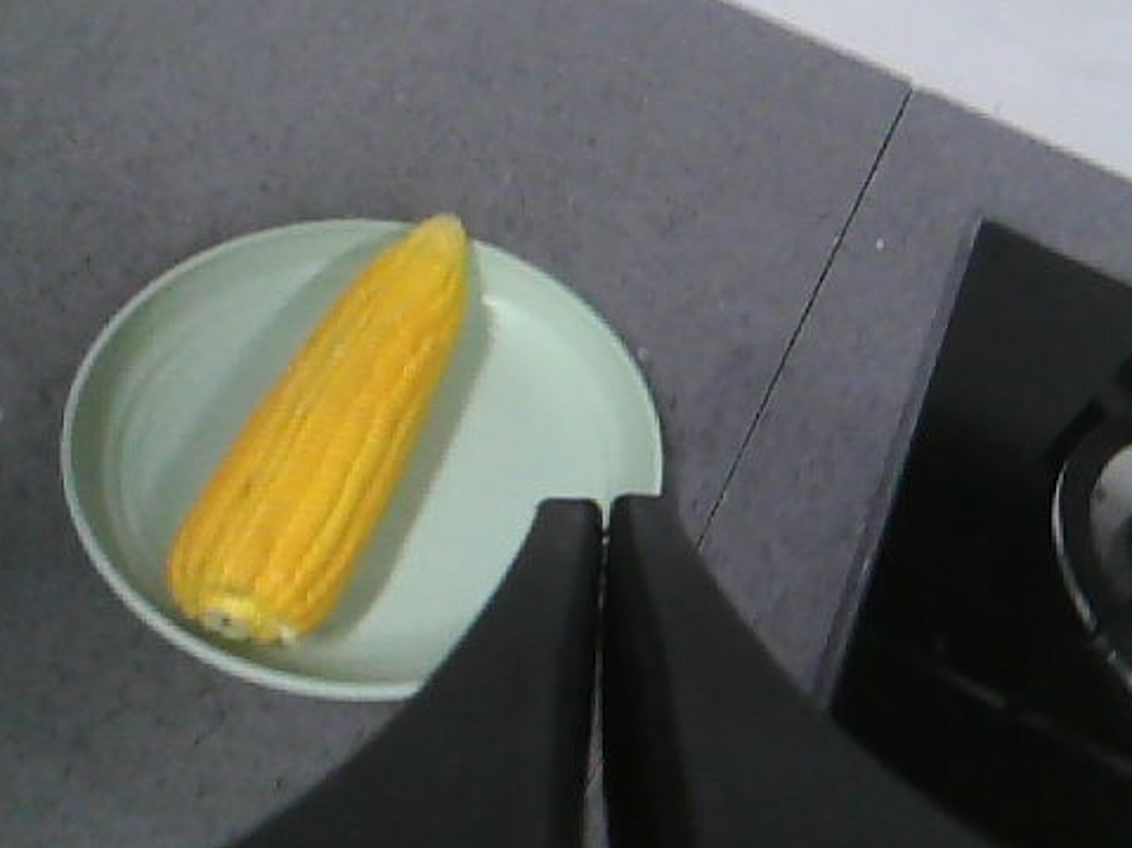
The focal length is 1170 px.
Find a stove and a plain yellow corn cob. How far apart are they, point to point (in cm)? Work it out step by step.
Stove: pixel (1107, 653), depth ≈ 42.2 cm
Plain yellow corn cob: pixel (275, 535), depth ≈ 34.0 cm
Difference across the image ≈ 28.1 cm
Depth difference = 42.2 - 34.0 = 8.2 cm
Total distance = √(difference across the image² + depth difference²) = √(28.1² + 8.2²) = 29.3 cm
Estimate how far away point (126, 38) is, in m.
0.523
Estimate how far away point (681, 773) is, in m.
0.070
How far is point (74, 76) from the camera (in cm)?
49.8
